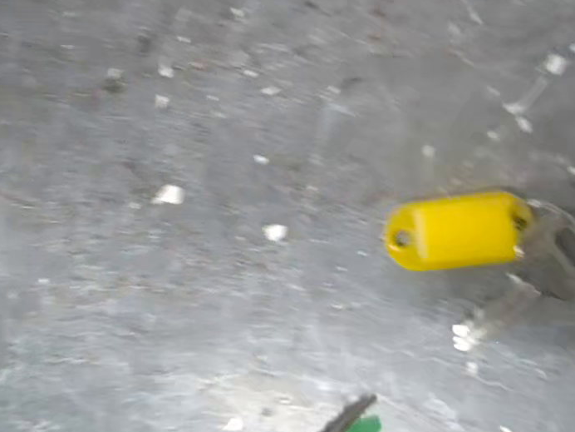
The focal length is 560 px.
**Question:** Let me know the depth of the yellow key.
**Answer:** about 0.189 m

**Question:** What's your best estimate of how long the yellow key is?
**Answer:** about 0.049 m

